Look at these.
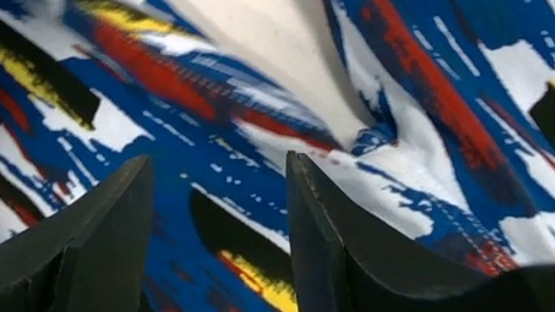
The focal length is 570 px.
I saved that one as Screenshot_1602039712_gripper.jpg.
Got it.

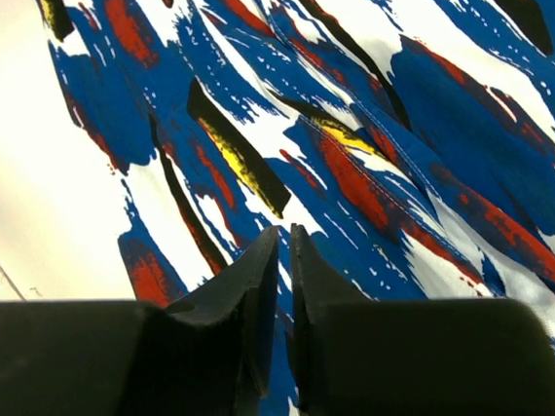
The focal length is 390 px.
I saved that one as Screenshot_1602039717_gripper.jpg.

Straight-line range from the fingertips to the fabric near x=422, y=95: 160 mm.
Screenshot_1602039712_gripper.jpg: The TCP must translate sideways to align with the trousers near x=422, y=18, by 97 mm to the right.
